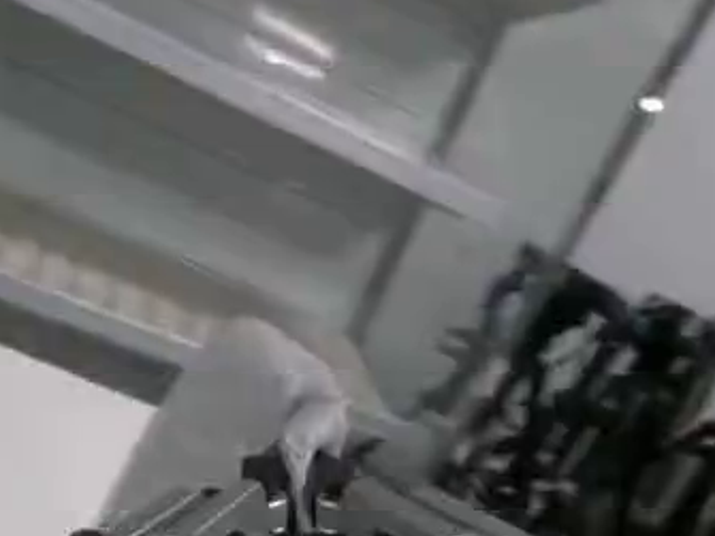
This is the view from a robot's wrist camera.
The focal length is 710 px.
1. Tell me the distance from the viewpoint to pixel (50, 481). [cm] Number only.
46.3
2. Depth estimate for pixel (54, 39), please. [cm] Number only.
112.8
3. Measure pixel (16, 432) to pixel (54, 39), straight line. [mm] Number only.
850
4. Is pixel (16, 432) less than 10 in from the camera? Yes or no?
no
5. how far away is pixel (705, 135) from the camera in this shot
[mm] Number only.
1879
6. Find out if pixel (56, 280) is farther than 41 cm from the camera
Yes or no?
yes
